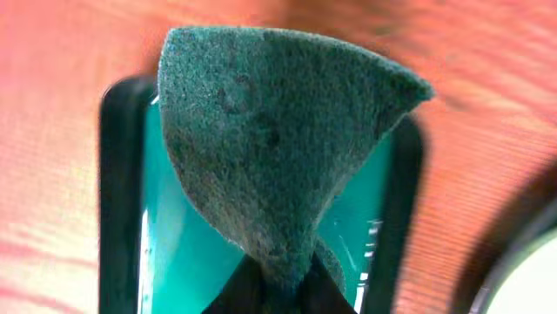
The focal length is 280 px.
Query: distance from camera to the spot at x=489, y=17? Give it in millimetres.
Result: Approximately 182 mm.
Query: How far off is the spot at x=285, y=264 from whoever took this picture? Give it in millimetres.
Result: Approximately 74 mm.
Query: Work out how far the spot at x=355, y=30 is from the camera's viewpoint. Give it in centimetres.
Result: Approximately 18.7 cm.
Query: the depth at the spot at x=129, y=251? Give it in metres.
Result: Approximately 0.206 m.
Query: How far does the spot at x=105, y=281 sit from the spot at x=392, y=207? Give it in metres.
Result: Approximately 0.201 m.
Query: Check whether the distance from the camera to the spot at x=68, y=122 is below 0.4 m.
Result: Yes.
